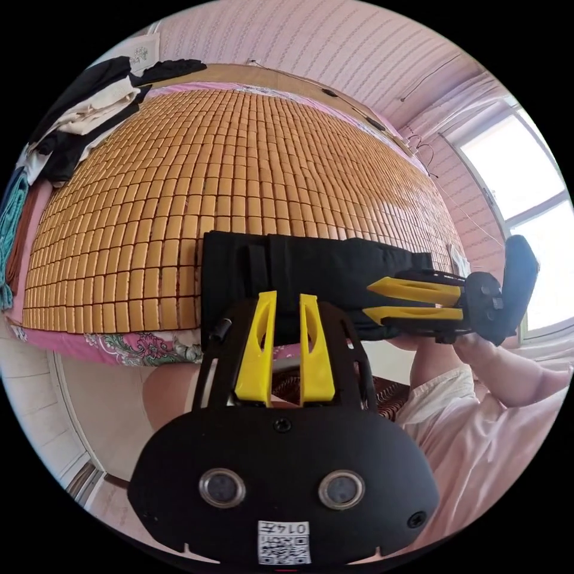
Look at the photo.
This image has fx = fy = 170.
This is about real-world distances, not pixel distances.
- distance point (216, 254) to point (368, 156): 69.4 cm
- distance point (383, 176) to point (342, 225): 40.7 cm
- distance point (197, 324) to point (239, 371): 16.5 cm
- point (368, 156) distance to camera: 48.6 cm
